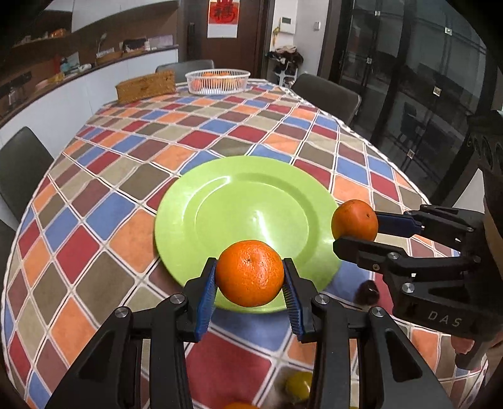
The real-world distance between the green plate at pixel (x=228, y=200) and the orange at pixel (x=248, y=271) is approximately six inches.
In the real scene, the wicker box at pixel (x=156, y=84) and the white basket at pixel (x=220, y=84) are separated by eleven inches, point to point.
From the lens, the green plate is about ten inches away.
